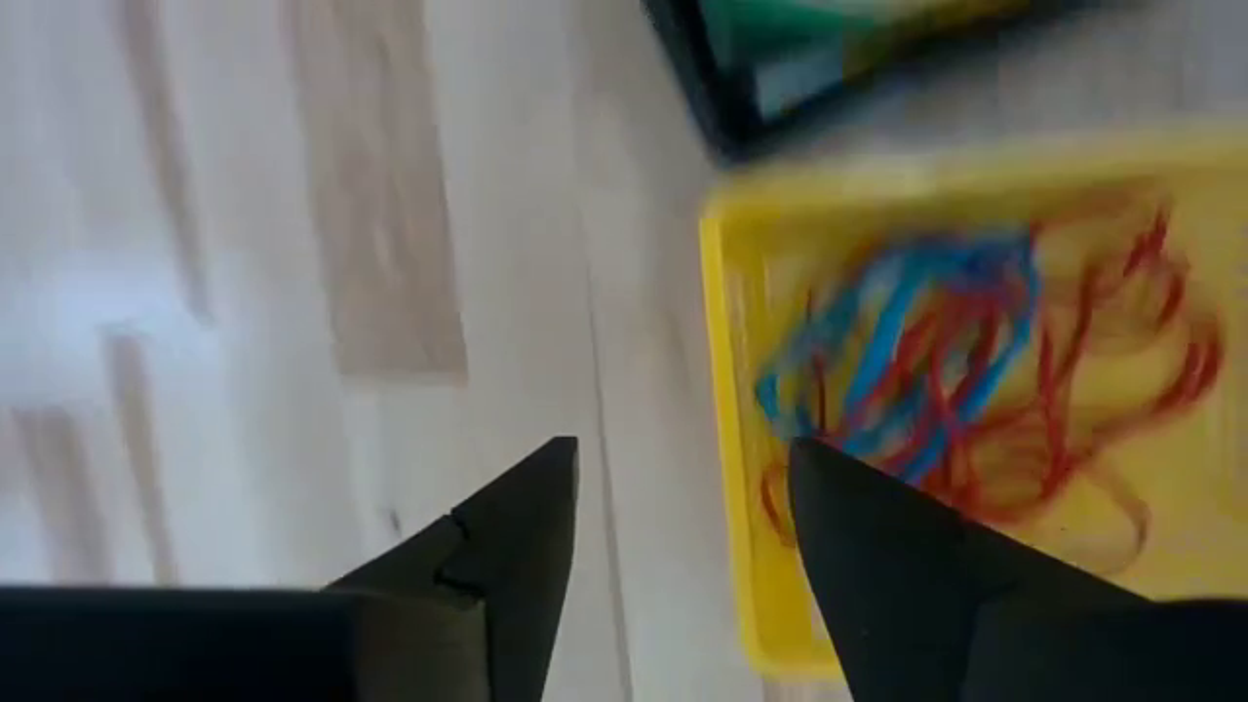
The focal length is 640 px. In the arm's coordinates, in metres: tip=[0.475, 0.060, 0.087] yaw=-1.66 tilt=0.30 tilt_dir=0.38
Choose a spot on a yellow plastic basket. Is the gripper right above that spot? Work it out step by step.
Yellow plastic basket: pixel (751, 527)
Spot straight below the gripper: (701, 387)
Error right in the picture ≈ 0.015 m
Error up in the picture ≈ -0.028 m
Picture right, in the arm's axes = (cos(yaw), sin(yaw)) = (cos(-1.66), sin(-1.66)) = (-0.089, -0.996)
Picture up, in the arm's axes = (-sin(yaw), cos(yaw)) = (0.996, -0.089)
Move = error right × picture right + error up × picture up = 0.015 × (-0.089, -0.996) + (-0.028) × (0.996, -0.089) = (-0.029, -0.012) m
Target = tip + move = (0.475, 0.060) + (-0.029, -0.012) = (0.446, 0.048) m
Length of the move = √((-0.029)² + (-0.012)²) = 0.031 m
Lined up (within 0.02 m)? 0.031 ≥ 0.02, so no
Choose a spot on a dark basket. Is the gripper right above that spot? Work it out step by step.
Dark basket: pixel (780, 80)
Spot straight below the gripper: (701, 387)
Error right in the picture ≈ 0.020 m
Error up in the picture ≈ 0.082 m
Picture right, in the arm's axes = (cos(yaw), sin(yaw)) = (cos(-1.66), sin(-1.66)) = (-0.089, -0.996)
Picture up, in the arm's axes = (-sin(yaw), cos(yaw)) = (0.996, -0.089)
Move = error right × picture right + error up × picture up = 0.020 × (-0.089, -0.996) + 0.082 × (0.996, -0.089) = (0.080, -0.027) m
Target = tip + move = (0.475, 0.060) + (0.080, -0.027) = (0.555, 0.033) m
Length of the move = √(0.080² + (-0.027)²) = 0.084 m
Lined up (within 0.02 m)? 0.084 ≥ 0.02, so no
